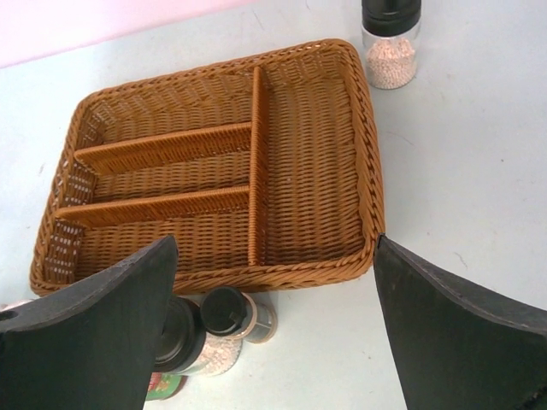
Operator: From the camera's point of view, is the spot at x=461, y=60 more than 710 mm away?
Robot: no
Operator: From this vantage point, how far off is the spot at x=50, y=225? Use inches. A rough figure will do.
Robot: roughly 18 in
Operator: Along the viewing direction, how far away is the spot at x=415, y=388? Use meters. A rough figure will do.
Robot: roughly 0.11 m
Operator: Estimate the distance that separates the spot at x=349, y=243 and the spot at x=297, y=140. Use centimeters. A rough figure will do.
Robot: roughly 15 cm
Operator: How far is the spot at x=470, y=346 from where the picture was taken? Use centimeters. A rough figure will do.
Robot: roughly 8 cm
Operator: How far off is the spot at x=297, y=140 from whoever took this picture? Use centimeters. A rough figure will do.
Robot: roughly 46 cm
